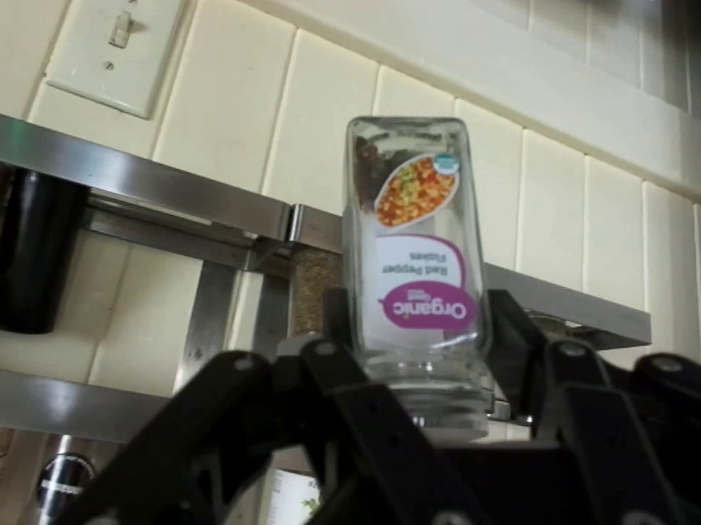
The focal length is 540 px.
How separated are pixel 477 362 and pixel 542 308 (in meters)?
0.258

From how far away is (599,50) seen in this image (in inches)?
24.34

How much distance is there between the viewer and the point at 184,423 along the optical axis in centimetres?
9.6

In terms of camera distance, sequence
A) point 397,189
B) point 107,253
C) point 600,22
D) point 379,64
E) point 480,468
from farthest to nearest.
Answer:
point 600,22
point 379,64
point 107,253
point 397,189
point 480,468

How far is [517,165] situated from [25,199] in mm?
420

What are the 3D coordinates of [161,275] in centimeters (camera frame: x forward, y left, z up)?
(36.0, 13.0, -0.9)

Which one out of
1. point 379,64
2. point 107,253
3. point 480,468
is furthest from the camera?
point 379,64

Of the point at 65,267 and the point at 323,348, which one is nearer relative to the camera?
the point at 323,348

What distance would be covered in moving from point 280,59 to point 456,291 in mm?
344

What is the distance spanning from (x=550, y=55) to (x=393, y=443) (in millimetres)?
575

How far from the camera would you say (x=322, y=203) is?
0.425m

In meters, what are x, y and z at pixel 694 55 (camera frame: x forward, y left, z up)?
(0.694, -0.423, 0.256)

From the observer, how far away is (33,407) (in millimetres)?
238

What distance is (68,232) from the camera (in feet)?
0.980

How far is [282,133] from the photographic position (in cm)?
42.4

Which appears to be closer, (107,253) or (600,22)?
(107,253)

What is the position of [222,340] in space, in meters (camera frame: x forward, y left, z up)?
(0.367, 0.089, -0.055)

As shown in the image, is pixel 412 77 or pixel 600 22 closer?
pixel 412 77

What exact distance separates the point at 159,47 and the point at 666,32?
0.611 meters

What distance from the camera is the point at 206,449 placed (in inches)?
3.62

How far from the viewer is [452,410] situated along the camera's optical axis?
0.152 meters

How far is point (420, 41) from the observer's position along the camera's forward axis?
0.495 meters

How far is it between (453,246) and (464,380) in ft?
0.129
